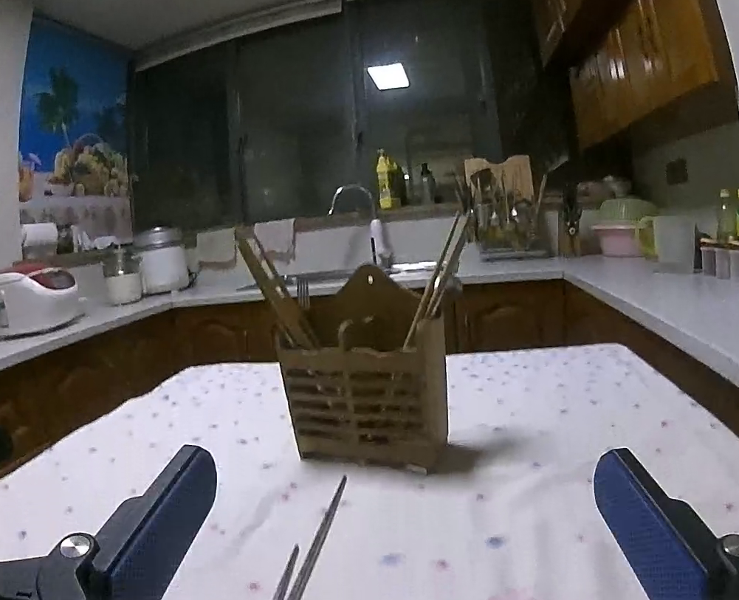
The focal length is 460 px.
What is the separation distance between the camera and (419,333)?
36.7 cm

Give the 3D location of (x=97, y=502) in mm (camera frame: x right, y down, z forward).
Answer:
(-266, 189, 349)

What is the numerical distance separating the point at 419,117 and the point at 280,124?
718 mm

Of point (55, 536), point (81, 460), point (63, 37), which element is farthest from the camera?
point (63, 37)

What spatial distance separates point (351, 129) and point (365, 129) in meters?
0.065

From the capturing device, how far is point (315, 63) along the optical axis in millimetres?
2124

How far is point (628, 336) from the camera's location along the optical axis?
768 mm

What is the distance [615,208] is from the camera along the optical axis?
5.228ft

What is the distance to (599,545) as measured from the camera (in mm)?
241

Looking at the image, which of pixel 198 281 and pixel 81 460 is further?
pixel 198 281

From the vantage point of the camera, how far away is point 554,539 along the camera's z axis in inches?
10.19

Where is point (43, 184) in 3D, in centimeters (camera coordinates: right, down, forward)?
(-150.8, -54.0, 165.0)

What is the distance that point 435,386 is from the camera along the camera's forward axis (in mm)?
394

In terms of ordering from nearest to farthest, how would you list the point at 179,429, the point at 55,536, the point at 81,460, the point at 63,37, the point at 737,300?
the point at 55,536 < the point at 81,460 < the point at 179,429 < the point at 737,300 < the point at 63,37

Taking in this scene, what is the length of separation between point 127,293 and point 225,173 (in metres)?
0.924

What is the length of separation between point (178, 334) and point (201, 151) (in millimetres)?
1169

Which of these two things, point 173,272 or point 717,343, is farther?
point 173,272

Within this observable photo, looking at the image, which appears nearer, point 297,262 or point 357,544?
point 357,544

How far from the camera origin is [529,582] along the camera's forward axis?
224 millimetres

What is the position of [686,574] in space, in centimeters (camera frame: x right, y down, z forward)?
(5.6, 4.9, 5.5)

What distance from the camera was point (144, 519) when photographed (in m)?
0.075

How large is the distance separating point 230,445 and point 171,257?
64.39 inches

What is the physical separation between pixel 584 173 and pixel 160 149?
225.9 centimetres
